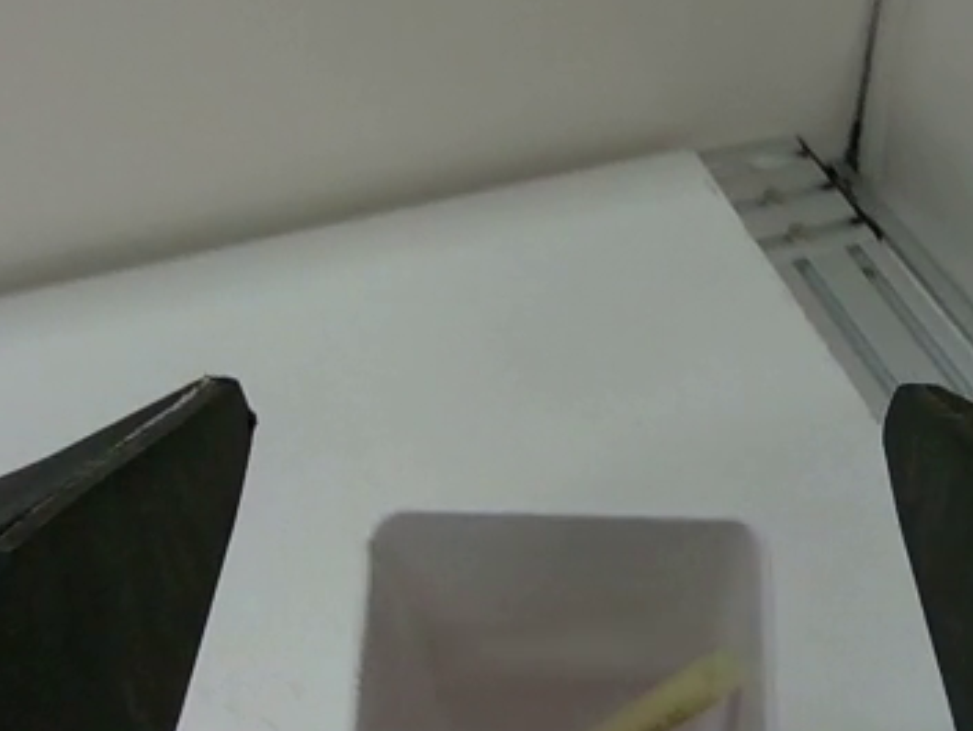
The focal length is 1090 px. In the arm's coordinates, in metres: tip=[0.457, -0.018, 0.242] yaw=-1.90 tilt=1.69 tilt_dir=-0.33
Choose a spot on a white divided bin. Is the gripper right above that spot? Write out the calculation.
White divided bin: pixel (516, 630)
Where the gripper would land: below the image
Gap right in the image: about -0.013 m
Gap up in the image: about 0.051 m
Image right, in the arm's axes = (cos(yaw), sin(yaw)) = (cos(-1.90), sin(-1.90)) = (-0.323, -0.946)
Image up, in the arm's axes = (-sin(yaw), cos(yaw)) = (0.946, -0.323)
Move = gap right * image right + gap up * image up = -0.013 * (-0.323, -0.946) + 0.051 * (0.946, -0.323) = (0.052, -0.004) m
New position = tip + move = (0.457, -0.018) + (0.052, -0.004) = (0.509, -0.022) m
Length of the move = sqrt(0.052^2 + (-0.004)^2) = 0.052 m
Lined up (within 0.02 m)? 0.052 >= 0.02, so no
